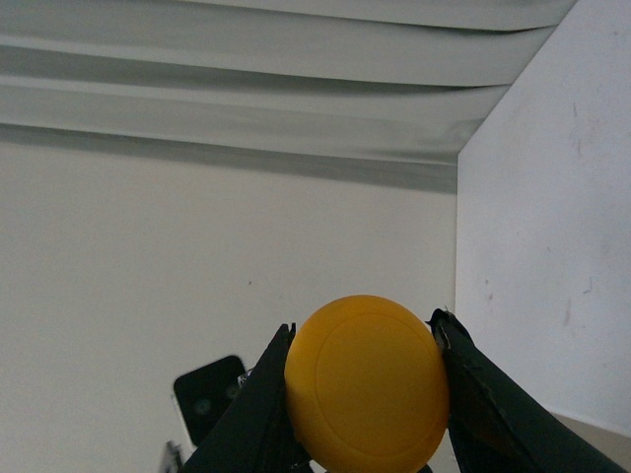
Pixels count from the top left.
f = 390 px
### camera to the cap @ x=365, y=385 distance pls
7.9cm

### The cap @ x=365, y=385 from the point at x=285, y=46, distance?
53.3cm

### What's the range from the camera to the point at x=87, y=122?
75.1cm

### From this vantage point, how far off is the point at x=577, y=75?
45.7cm

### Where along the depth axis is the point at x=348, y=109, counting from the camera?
66.8cm

